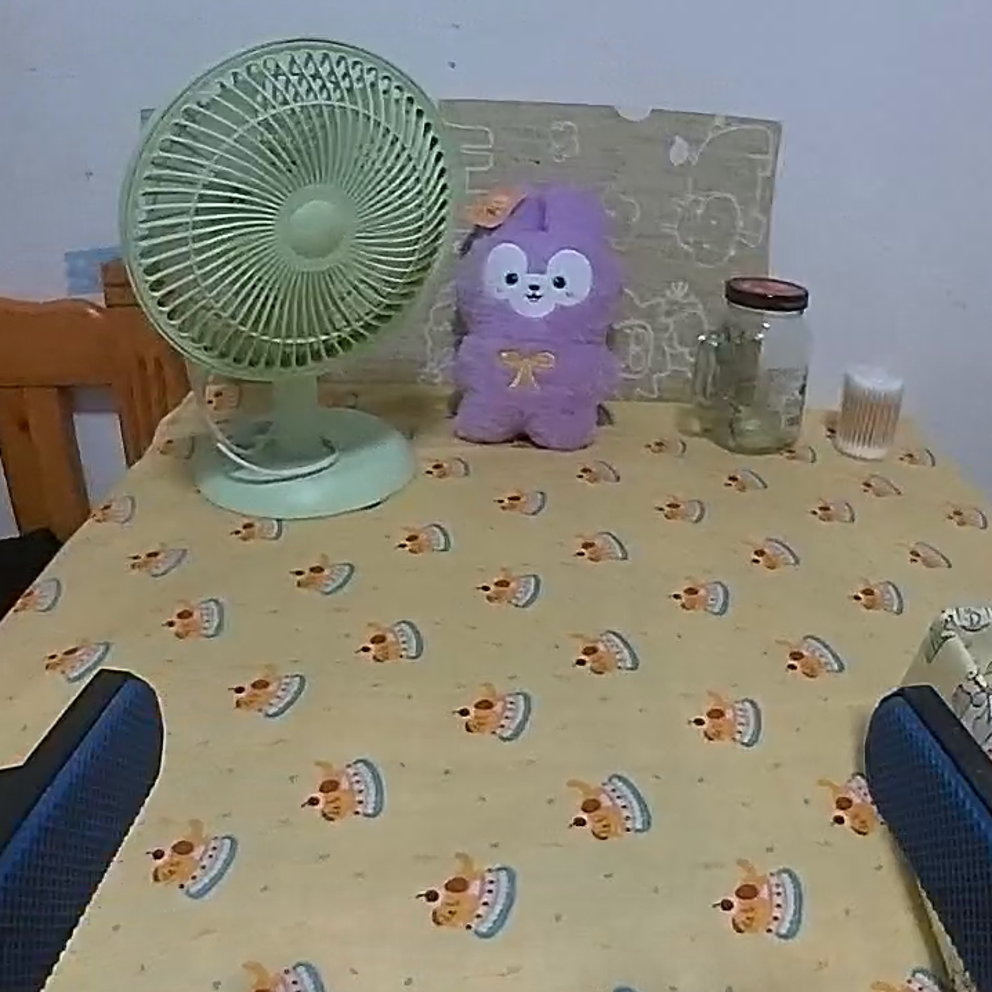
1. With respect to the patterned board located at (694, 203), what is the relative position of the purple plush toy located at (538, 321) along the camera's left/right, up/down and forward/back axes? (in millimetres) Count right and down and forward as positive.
-147, 121, -67
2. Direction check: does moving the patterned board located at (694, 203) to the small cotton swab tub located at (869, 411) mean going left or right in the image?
right
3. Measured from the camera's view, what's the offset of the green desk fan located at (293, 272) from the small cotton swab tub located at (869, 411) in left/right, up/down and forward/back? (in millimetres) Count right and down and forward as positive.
-442, -74, -211
